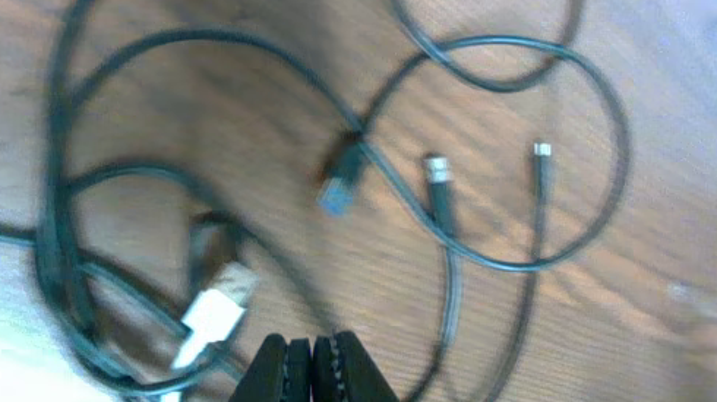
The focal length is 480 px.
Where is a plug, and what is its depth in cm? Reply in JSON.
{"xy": [346, 164], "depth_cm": 21.2}
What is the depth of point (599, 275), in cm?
30.7
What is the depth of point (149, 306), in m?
0.177
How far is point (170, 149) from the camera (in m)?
0.185
